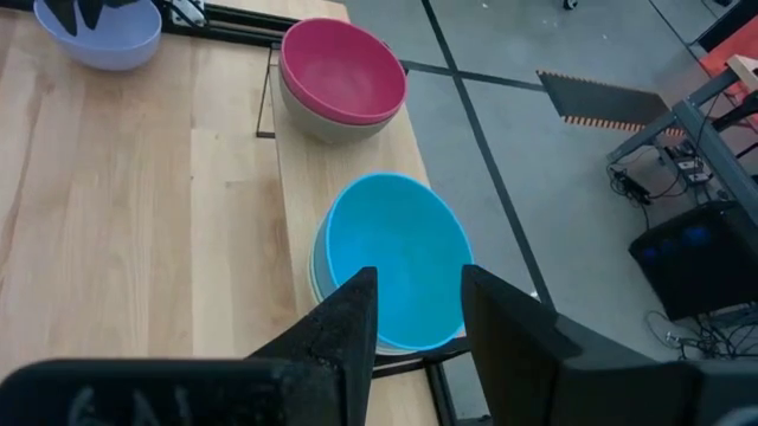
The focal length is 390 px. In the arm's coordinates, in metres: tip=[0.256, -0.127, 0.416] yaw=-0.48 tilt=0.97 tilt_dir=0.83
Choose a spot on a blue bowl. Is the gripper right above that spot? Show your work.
Blue bowl: at (391, 230)
Spot straight below the gripper: (260, 413)
Offset right in the image ≈ 0.079 m
Offset up in the image ≈ 0.145 m
Image right, in the arm's axes = (cos(yaw), sin(yaw)) = (cos(-0.48), sin(-0.48)) = (0.887, -0.462)
Image up, in the arm's axes = (-sin(yaw), cos(yaw)) = (0.462, 0.887)
Move = offset right × image right + offset up × image up = 0.079 × (0.887, -0.462) + 0.145 × (0.462, 0.887) = (0.137, 0.092) m
New position = tip + move = (0.256, -0.127) + (0.137, 0.092) = (0.393, -0.035) m
Length of the move = √(0.137² + 0.092²) = 0.165 m
Lined up (within 0.02 m)? 0.165 ≥ 0.02, so no
